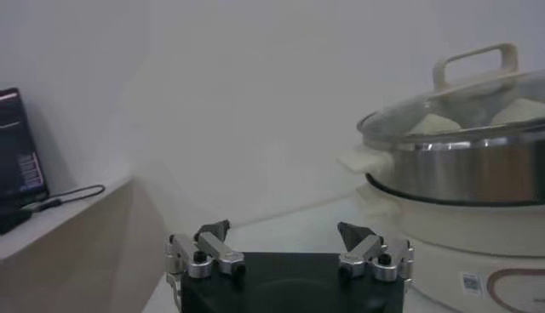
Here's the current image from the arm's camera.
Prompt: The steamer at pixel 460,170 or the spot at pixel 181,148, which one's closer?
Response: steamer at pixel 460,170

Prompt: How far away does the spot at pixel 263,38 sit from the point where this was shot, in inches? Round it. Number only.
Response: 24

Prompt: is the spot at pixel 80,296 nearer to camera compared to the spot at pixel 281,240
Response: No

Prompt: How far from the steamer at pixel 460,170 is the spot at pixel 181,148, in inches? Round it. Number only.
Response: 22

